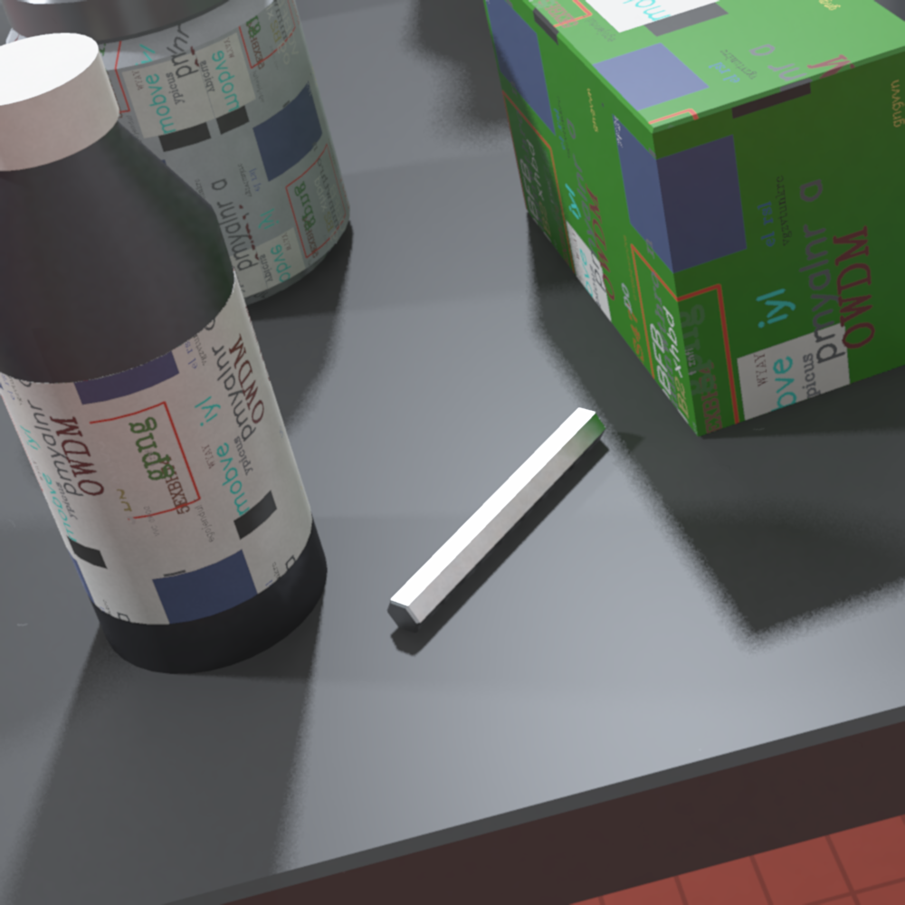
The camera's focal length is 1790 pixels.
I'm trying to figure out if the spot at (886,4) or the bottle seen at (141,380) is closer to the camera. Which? bottle seen at (141,380)
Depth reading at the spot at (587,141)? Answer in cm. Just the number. 42.7
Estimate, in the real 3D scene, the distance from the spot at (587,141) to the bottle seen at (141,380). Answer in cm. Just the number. 13.7
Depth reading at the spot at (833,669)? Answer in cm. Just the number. 35.2
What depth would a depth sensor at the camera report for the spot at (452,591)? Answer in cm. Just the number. 39.1
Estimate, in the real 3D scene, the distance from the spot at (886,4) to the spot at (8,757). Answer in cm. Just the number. 36.2
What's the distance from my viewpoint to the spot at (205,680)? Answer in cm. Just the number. 38.7
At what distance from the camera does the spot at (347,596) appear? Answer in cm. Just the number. 39.9
